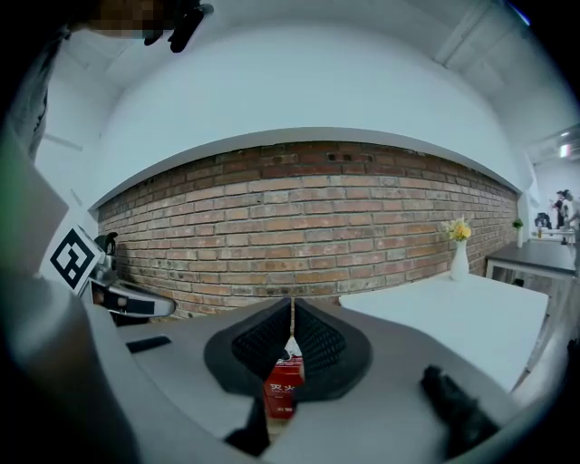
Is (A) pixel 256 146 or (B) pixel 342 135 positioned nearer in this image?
(B) pixel 342 135

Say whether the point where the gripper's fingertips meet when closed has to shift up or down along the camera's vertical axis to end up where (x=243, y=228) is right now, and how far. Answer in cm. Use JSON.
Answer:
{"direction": "up", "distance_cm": 6.8}

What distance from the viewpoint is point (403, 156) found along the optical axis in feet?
1.81

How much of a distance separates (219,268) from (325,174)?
0.66m

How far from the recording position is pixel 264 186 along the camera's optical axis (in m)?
0.59

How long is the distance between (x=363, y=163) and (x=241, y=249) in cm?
69.5

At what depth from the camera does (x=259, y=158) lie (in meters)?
0.59

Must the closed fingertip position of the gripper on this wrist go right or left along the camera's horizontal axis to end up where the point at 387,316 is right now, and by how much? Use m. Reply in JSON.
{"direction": "right", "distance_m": 0.325}

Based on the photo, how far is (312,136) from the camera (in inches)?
19.59

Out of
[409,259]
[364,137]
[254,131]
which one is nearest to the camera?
[254,131]

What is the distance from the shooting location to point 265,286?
1.914ft

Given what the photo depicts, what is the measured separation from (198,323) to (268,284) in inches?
22.00

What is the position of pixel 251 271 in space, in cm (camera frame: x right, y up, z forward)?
(-18.0, -17.6, 58.8)

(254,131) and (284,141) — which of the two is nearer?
(254,131)

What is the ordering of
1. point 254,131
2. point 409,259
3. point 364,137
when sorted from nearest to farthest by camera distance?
1. point 254,131
2. point 364,137
3. point 409,259

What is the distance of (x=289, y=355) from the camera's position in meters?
0.43

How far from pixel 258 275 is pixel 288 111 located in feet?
2.29

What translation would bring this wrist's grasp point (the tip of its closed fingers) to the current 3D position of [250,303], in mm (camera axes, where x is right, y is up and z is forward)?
(-186, -280, 480)

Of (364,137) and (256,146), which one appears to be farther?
(256,146)

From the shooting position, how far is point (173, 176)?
0.62 metres

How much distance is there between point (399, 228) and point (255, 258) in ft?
2.26

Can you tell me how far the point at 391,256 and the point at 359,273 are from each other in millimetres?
183

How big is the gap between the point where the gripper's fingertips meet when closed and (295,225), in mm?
480

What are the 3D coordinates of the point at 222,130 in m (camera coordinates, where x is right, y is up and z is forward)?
(-0.282, 0.417, 0.447)

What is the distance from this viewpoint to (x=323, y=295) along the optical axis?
571mm

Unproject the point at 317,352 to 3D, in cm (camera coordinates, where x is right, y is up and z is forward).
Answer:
(1.7, -7.8, 7.2)

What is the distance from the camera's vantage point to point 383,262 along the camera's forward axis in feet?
1.84
